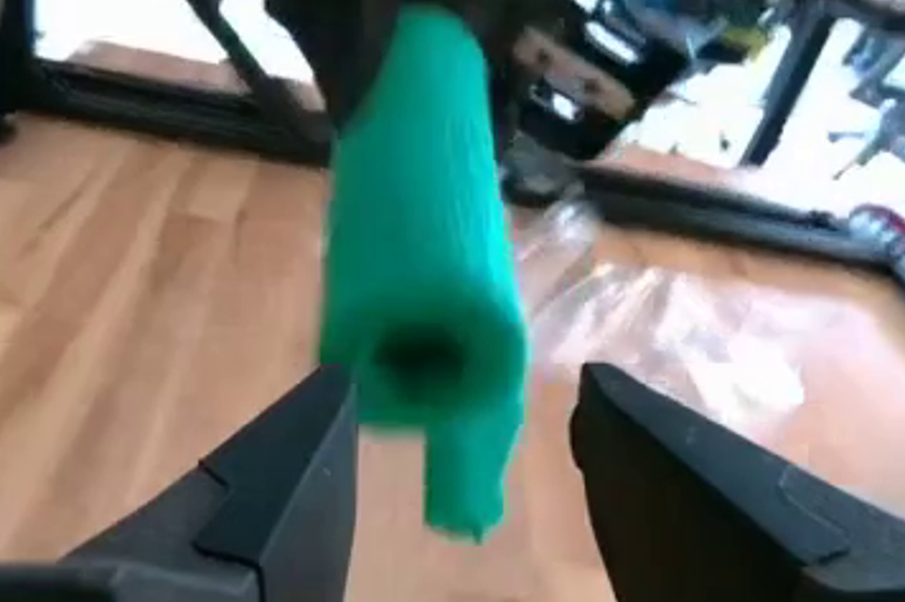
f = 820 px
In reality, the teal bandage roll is 3.2 cm wide.
